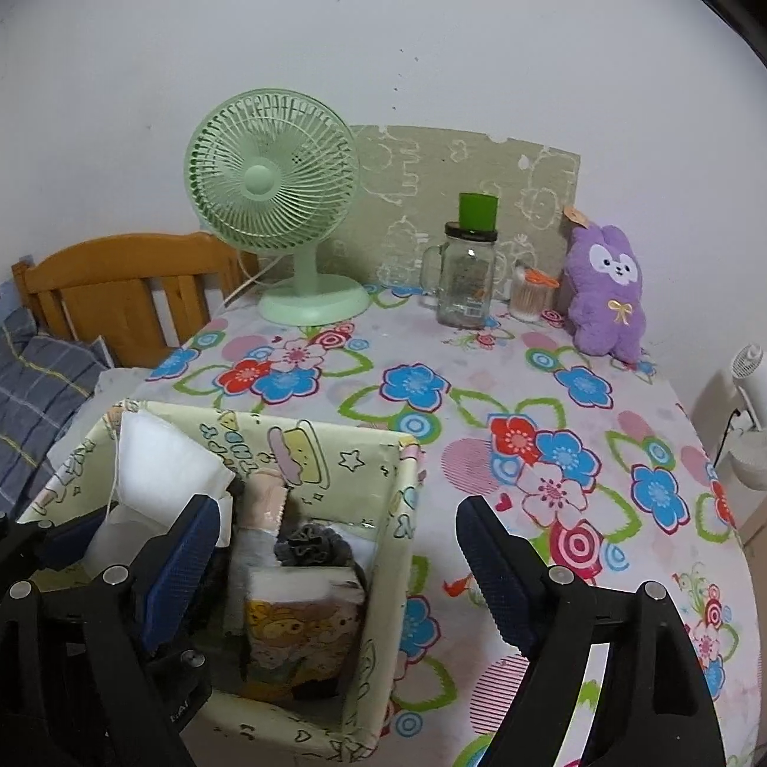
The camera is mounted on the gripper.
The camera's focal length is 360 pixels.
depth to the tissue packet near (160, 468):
5 in
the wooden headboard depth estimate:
31 in
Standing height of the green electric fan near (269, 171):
12 in
